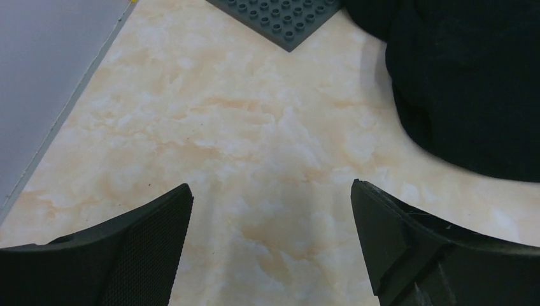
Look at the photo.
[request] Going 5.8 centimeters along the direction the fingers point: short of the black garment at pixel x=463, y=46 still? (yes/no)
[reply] yes
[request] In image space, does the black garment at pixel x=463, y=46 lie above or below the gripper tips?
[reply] The black garment at pixel x=463, y=46 appears above the gripper tips in the photo.
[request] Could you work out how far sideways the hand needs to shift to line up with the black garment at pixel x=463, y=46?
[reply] 0.14 meters right or so.
